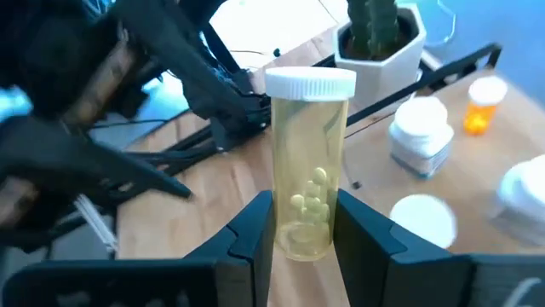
Prompt: Would the cactus be on the left or right hand side of a person looking over the camera's shoulder?
Response: right

Prompt: To move the view from the bottle at (489,86) over to the white cap at (320,84), should the frame pan left or right?
Response: left

Prompt: If the true camera distance of the bottle at (489,86) were mistakenly recorded as the distance of the cactus, would the recorded value for the cactus be too high or too low?
Response: too low

Prompt: Would a hand coming straight in from the right edge of the frame pass the bottle at (489,86)'s horizontal position before reaching the cactus's?
Response: yes

Prompt: Suppose the cactus and the bottle at (489,86) traded spots. Would the cactus then be farther from the camera than the bottle at (489,86)?
Response: no

